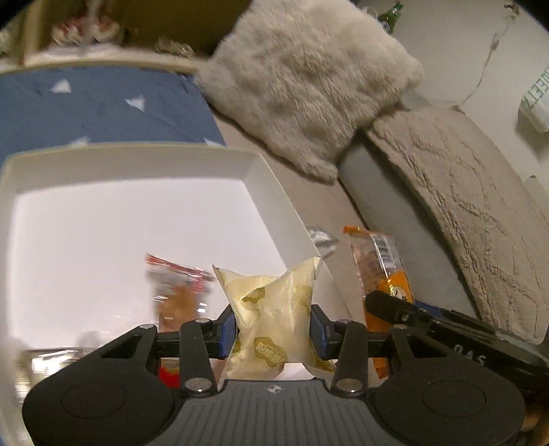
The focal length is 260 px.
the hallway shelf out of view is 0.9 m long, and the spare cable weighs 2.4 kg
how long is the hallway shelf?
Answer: the hallway shelf is 0.9 m long.
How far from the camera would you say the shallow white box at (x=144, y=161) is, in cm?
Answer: Approx. 25.5 cm
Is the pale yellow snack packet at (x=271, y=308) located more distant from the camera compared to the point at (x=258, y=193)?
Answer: No
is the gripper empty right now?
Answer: no, it's holding a packet
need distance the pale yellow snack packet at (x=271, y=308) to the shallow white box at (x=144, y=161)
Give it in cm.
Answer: Approx. 23.1 cm
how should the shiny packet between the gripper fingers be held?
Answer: gently, without crushing it
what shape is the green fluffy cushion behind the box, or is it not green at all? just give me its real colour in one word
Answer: beige
